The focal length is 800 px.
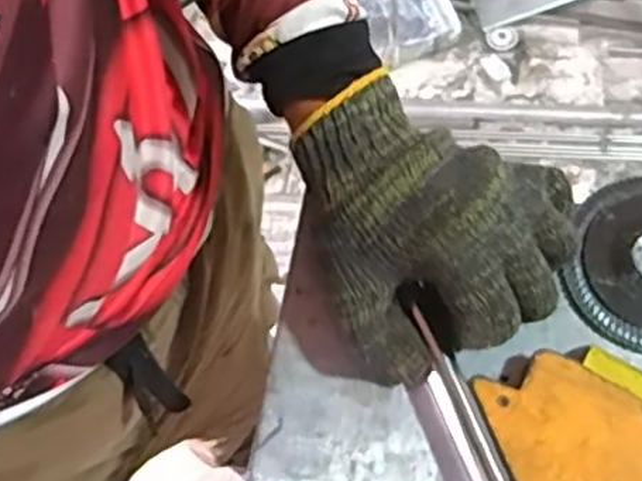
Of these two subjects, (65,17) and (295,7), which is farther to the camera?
(295,7)

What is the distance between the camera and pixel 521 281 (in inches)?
14.29

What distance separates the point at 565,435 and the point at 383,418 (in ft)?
0.29

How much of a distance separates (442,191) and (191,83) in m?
0.17

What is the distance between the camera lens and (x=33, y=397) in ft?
1.45

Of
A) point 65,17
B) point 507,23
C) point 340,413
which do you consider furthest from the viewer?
point 507,23

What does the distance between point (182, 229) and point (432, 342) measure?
0.16 metres

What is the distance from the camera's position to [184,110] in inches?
17.47

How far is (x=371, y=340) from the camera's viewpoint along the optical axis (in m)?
0.37

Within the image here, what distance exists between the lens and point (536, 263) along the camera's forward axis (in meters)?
0.37

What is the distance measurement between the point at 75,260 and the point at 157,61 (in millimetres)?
116

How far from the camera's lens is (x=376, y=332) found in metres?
0.37

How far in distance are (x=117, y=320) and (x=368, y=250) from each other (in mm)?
157

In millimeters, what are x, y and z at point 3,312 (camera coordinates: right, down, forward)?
(-125, 28, 332)

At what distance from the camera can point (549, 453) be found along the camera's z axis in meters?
0.36

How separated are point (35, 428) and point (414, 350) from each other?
207mm

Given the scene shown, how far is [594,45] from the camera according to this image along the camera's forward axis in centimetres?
142.3

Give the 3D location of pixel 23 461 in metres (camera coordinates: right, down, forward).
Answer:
(-0.151, 0.113, 0.428)

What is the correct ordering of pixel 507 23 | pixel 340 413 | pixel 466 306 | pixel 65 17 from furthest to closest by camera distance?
pixel 507 23
pixel 340 413
pixel 466 306
pixel 65 17

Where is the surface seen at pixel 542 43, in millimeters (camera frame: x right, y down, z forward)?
(411, -366, 1446)

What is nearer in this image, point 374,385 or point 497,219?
point 497,219

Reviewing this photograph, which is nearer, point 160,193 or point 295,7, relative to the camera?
point 295,7

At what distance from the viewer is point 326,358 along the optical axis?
405mm
